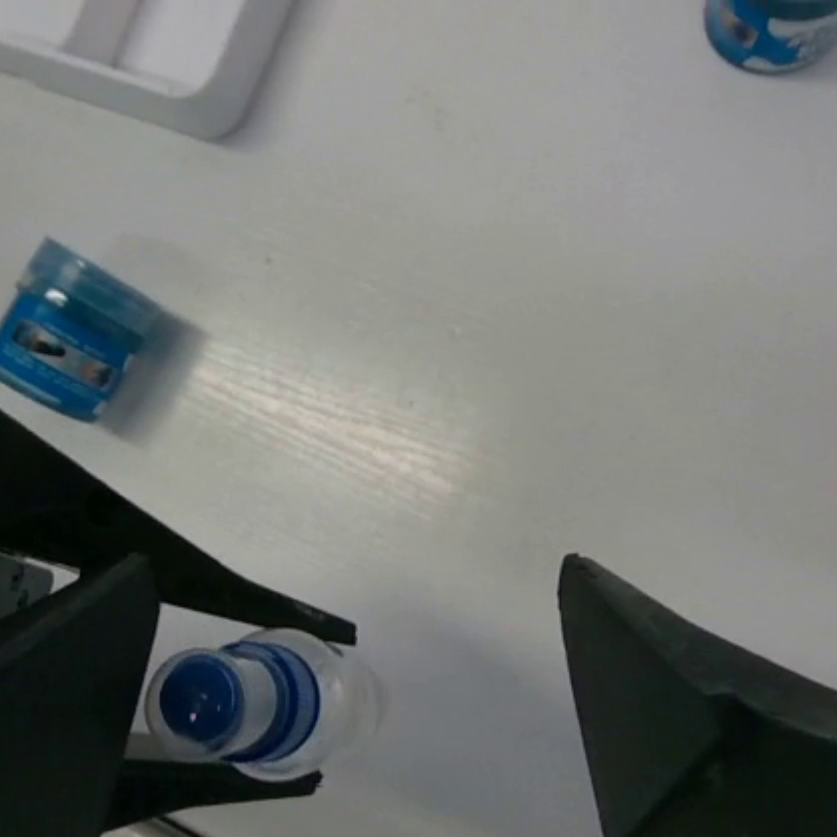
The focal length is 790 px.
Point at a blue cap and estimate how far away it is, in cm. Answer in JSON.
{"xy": [200, 698], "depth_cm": 14.1}
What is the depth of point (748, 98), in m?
0.374
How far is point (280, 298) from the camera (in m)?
0.407
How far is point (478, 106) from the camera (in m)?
0.398
